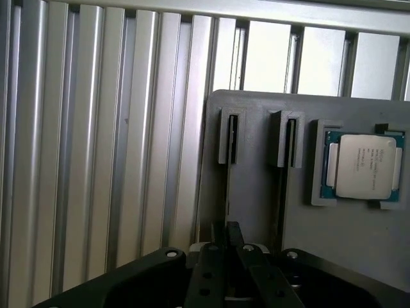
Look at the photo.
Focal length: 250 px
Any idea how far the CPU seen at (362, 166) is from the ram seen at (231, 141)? approx 8.9 cm
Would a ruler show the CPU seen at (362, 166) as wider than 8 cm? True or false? False.
